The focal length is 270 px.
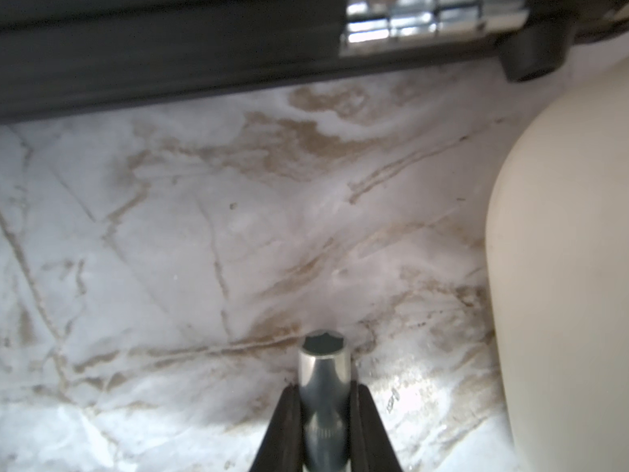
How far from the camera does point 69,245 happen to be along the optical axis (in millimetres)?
89

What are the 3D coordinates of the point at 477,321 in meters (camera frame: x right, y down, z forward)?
(0.056, 0.028, 0.090)

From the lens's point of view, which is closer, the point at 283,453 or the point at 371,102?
the point at 283,453

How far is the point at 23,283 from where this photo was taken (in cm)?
9.1

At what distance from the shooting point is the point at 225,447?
0.323 ft

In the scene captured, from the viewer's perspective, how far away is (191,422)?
0.10 metres

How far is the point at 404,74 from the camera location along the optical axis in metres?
0.08

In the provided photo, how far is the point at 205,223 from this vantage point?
0.09 metres

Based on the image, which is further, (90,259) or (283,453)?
(90,259)

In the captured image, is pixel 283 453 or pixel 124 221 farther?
pixel 124 221

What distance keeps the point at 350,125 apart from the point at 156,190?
63 millimetres

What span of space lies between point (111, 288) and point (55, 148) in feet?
0.14

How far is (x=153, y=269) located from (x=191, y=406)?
0.05 meters

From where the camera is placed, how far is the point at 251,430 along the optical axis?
9.7cm

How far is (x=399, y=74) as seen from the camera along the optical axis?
8.2cm

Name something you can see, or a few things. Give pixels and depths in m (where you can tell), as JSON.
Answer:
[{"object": "storage box", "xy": [613, 287]}, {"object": "chrome socket", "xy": [323, 372]}, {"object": "desktop", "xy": [154, 245], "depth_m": 0.089}]

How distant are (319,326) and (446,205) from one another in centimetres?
5.6

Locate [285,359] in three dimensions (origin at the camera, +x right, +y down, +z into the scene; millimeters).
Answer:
(-10, 40, 94)
